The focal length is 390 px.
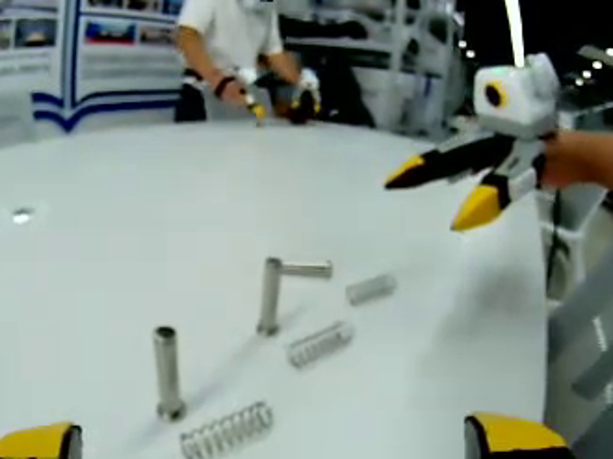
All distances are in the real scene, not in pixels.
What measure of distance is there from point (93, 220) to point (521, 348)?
0.484 metres

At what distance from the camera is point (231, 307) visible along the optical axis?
307 mm

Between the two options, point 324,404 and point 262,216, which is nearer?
point 324,404

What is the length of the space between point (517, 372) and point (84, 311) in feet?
1.130

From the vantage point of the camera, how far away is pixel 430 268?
0.429m

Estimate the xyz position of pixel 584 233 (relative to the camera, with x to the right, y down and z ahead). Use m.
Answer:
(0.800, 0.003, 0.925)

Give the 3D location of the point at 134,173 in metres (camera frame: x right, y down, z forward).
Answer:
(-0.300, -0.100, 0.641)

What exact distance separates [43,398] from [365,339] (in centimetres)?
22.9

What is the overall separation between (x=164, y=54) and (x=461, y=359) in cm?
265.6

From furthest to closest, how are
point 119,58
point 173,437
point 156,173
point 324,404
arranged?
point 119,58 → point 156,173 → point 324,404 → point 173,437

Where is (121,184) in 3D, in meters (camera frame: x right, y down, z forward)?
(-0.294, -0.074, 0.579)

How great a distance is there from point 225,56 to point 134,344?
55.43 inches

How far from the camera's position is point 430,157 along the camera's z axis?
14.75 inches

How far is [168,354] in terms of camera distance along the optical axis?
6.84 inches

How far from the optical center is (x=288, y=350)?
260 mm

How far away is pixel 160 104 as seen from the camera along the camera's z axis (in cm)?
246.9

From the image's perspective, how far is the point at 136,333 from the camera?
256 millimetres

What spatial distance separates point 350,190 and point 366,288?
1.202ft

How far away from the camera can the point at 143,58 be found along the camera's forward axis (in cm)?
222.6

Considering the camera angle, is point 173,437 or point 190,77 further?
point 190,77

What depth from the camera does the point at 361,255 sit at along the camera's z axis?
43.6cm

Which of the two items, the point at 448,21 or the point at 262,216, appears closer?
the point at 262,216

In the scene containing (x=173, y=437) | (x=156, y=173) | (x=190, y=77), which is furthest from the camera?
(x=190, y=77)
